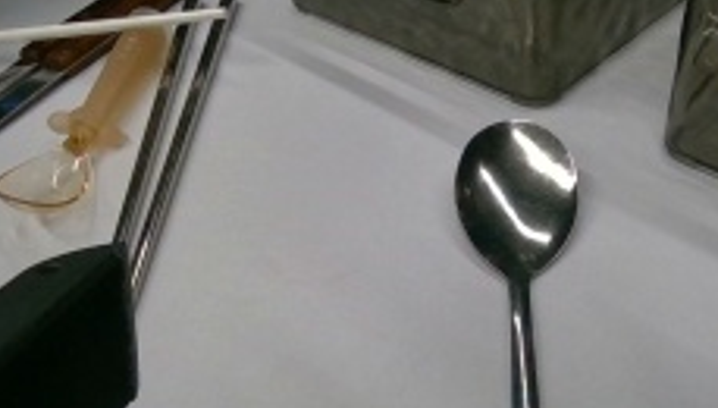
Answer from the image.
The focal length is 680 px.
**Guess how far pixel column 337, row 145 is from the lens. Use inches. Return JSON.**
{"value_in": 9.6}

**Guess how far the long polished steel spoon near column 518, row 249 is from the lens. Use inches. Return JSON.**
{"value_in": 7.5}

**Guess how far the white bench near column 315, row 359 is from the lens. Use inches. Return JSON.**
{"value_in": 7.1}

